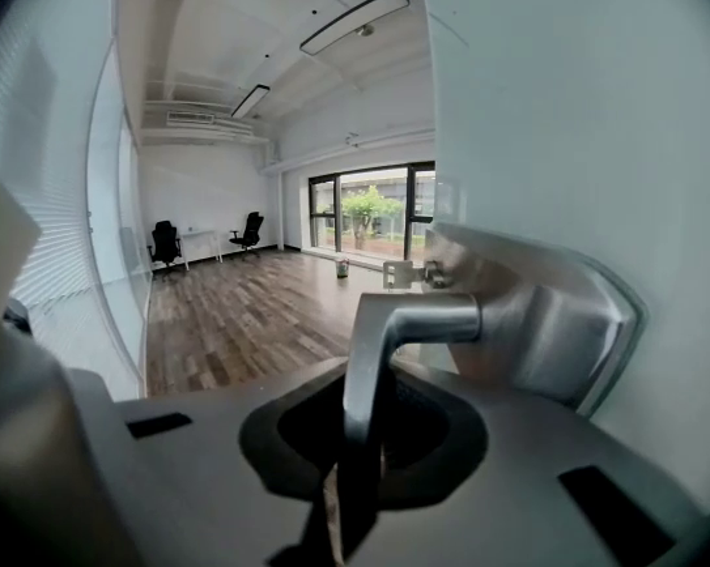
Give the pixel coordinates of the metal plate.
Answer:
(561, 325)

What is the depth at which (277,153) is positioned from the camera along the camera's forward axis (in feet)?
14.682

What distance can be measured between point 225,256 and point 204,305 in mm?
2769

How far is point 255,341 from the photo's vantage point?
1.717 meters

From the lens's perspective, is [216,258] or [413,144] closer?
[413,144]

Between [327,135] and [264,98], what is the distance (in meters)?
1.654

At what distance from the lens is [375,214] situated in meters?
3.683

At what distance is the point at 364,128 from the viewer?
8.961ft

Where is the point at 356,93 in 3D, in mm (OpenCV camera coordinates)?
(-11, -3334, 2556)

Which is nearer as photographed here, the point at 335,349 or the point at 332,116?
the point at 335,349

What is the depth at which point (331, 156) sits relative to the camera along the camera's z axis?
3296mm

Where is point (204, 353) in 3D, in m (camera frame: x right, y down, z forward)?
(-1.332, 0.651, 1.506)

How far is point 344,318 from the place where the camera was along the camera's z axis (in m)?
2.107

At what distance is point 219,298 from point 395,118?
371.0 cm

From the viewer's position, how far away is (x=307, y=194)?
15.250 ft

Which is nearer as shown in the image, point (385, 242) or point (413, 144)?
point (413, 144)

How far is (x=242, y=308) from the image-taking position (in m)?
2.261

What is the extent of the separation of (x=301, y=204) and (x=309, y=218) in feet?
1.439
